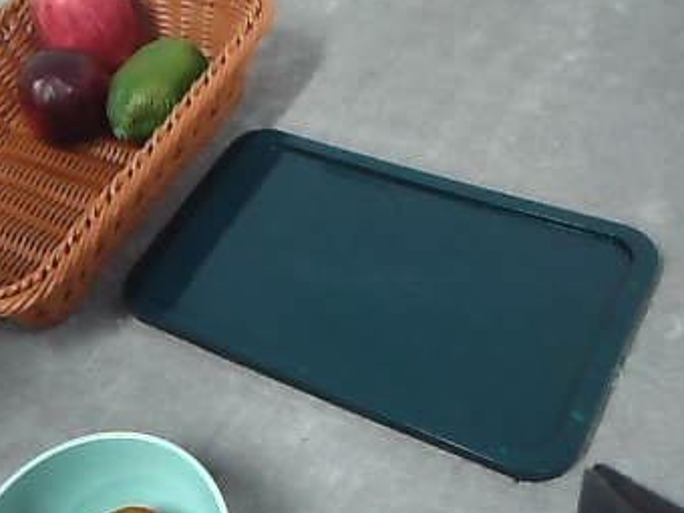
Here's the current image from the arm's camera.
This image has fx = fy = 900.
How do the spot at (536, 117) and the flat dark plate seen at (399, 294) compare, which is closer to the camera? Between the spot at (536, 117) and the flat dark plate seen at (399, 294), the lens is nearest to the flat dark plate seen at (399, 294).
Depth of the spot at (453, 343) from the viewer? The distance from the camera to the spot at (453, 343) is 0.483m.
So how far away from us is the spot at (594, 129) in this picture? The photo places the spot at (594, 129) at a depth of 0.575m.
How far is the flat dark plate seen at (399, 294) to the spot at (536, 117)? Straight-line distance, the flat dark plate seen at (399, 294) to the spot at (536, 117): 0.161m.
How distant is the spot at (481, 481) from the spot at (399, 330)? The straight-line distance between the spot at (399, 330) and the spot at (481, 481) is 0.092m.
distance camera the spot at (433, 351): Seen from the camera, the spot at (433, 351) lies at a depth of 0.481m.
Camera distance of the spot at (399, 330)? The camera sees the spot at (399, 330) at a depth of 0.490m.
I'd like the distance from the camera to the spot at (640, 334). The spot at (640, 334) sits 0.481m from the camera.
